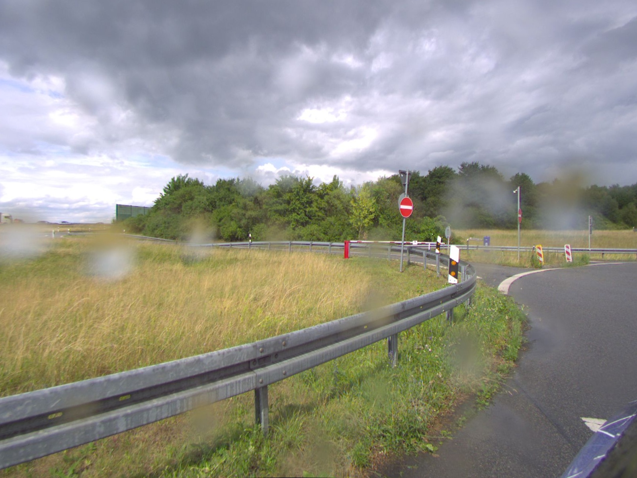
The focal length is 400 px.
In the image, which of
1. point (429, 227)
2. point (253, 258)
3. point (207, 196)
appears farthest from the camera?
point (207, 196)

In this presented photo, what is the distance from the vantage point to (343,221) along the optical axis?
46.1 m

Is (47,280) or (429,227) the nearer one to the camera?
(47,280)

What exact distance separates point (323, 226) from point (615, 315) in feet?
131

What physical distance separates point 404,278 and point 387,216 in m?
34.4

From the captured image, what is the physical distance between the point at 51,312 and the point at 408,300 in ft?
24.6

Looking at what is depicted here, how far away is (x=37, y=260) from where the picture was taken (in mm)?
20829

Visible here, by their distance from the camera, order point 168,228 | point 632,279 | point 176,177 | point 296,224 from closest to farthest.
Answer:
1. point 632,279
2. point 296,224
3. point 168,228
4. point 176,177

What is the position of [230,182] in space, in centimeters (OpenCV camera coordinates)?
(-1449, -896, 6403)

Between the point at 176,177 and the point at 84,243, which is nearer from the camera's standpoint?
the point at 84,243

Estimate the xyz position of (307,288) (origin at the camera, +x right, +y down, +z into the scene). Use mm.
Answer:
(-319, 1378, 11433)

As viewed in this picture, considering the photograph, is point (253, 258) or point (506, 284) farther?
point (253, 258)

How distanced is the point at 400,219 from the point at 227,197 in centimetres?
2688

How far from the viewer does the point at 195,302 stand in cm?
913

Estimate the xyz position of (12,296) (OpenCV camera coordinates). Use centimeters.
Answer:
(-574, 104, 708)

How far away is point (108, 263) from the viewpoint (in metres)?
21.2

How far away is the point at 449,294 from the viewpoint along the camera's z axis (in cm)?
587

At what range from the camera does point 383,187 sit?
45.8 meters

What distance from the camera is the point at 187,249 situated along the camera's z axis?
95.2 ft

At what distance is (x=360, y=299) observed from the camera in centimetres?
925

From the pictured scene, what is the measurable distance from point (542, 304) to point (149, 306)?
864cm

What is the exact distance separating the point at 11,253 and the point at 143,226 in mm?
44614

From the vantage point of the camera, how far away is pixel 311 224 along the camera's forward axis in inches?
1894
